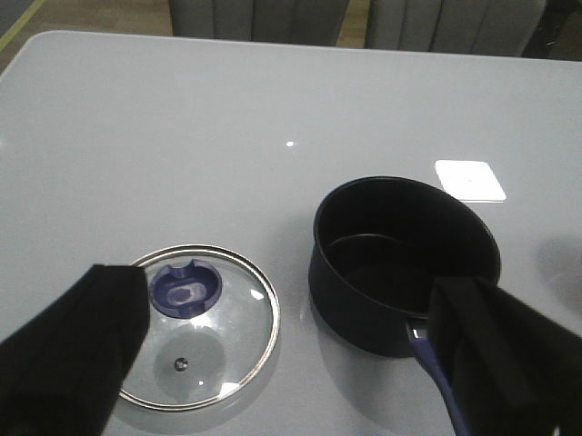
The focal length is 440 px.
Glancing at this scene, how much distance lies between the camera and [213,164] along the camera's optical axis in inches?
23.36

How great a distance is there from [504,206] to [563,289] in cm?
13.3

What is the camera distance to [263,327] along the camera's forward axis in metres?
0.43

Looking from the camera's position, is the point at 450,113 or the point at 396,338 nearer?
the point at 396,338

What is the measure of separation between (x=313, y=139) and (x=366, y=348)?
0.33 metres

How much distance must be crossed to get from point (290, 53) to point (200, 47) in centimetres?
16.7

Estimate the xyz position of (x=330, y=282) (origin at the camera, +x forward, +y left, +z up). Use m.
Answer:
(0.392, -0.034, -0.075)

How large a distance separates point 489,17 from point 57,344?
1421mm

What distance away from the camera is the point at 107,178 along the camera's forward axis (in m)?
0.56

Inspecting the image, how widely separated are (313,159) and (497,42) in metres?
0.93

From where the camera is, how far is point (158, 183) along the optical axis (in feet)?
1.83

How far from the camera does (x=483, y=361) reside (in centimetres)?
8.1

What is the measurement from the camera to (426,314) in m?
0.35

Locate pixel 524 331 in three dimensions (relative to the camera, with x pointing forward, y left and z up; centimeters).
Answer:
(8.2, -4.3, -2.4)

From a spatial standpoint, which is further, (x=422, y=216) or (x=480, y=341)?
(x=422, y=216)

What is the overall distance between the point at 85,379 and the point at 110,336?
11 mm

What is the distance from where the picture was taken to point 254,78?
0.76 m

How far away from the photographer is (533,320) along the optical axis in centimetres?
8.4

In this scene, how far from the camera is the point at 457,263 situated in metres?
0.45

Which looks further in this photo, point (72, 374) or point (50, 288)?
point (50, 288)

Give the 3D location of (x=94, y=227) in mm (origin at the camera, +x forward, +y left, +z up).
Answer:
(497, 219, -33)

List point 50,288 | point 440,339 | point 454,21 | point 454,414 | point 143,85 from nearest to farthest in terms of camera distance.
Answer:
point 440,339
point 454,414
point 50,288
point 143,85
point 454,21

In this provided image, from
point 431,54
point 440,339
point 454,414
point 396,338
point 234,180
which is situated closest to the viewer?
point 440,339
